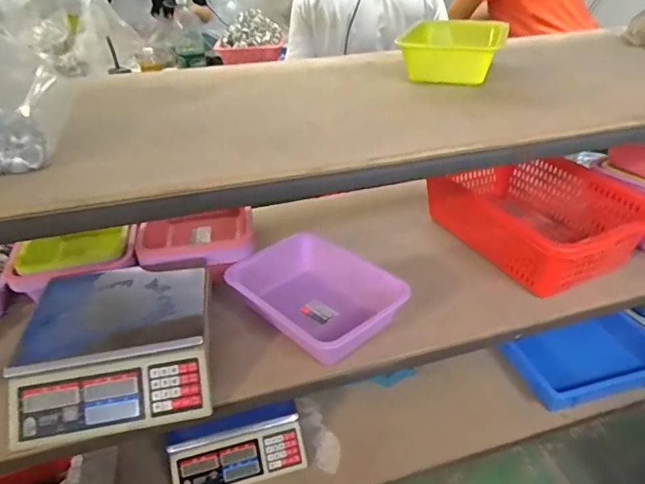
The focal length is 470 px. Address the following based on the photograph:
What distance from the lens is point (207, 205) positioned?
567 millimetres

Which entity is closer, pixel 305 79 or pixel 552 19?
pixel 305 79

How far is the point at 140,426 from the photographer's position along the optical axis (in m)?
0.708

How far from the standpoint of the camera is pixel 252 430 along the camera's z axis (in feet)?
3.424

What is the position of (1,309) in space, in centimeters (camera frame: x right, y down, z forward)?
(-61.7, 12.9, 93.4)

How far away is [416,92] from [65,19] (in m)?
1.469

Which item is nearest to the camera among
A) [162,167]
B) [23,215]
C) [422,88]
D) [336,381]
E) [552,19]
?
[23,215]

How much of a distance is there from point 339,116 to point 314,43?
1.811 ft

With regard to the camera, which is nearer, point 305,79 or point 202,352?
point 202,352

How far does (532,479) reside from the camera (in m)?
1.216

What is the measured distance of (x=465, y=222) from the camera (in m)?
1.137

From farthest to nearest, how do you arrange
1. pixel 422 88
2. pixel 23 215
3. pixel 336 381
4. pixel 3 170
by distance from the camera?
pixel 422 88 → pixel 336 381 → pixel 3 170 → pixel 23 215

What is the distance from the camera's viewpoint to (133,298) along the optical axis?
32.30 inches

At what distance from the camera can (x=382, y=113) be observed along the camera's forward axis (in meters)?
0.912

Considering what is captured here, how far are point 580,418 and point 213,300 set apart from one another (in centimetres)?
94.0

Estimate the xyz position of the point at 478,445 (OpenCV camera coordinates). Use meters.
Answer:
(0.395, 0.513, 1.187)

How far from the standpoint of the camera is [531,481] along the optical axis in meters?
1.211

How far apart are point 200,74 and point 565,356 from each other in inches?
43.62

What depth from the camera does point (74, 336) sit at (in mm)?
752

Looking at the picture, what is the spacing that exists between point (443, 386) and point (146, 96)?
37.91 inches

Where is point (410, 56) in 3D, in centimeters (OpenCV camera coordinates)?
(16.1, -33.6, 85.5)

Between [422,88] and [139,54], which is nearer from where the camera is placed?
[422,88]

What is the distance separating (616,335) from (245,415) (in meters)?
0.994
